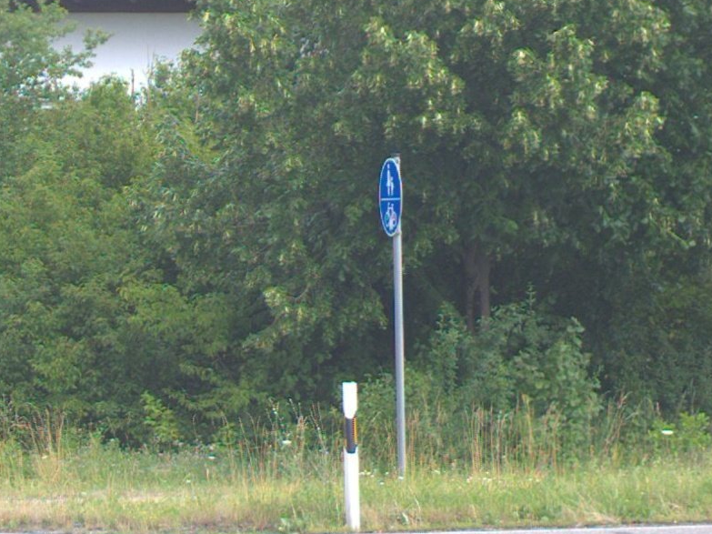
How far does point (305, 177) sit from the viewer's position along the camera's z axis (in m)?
29.6

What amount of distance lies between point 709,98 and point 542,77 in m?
1.97

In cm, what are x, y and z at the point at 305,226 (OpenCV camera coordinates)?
(-47, -38, 2981)

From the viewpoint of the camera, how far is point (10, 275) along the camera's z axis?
33004 millimetres

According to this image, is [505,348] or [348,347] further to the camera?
[348,347]

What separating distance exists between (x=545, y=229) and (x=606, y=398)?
68.9 inches

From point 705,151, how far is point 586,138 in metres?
2.56

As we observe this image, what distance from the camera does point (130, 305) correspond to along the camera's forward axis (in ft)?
104

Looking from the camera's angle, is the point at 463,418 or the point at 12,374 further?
the point at 12,374

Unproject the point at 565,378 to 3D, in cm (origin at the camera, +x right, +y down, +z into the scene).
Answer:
(199, 106, 2995)

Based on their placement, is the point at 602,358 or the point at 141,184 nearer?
the point at 602,358

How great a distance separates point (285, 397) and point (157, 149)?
5.87 m

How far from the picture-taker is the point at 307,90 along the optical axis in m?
29.2

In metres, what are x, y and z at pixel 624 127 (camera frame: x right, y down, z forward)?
(2.47, -1.27, 28.95)

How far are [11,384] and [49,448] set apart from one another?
2740 millimetres

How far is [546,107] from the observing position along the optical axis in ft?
96.7

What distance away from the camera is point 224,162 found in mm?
32941

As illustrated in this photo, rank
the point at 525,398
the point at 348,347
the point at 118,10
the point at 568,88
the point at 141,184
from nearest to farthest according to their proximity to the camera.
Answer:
the point at 568,88
the point at 525,398
the point at 348,347
the point at 141,184
the point at 118,10

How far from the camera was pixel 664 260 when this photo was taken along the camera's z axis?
30.9m

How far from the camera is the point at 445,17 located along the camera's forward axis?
96.3 feet

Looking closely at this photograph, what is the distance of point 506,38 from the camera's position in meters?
28.9

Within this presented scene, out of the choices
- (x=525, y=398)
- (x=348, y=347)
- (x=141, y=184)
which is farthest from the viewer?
(x=141, y=184)

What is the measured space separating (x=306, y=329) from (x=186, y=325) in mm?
1497
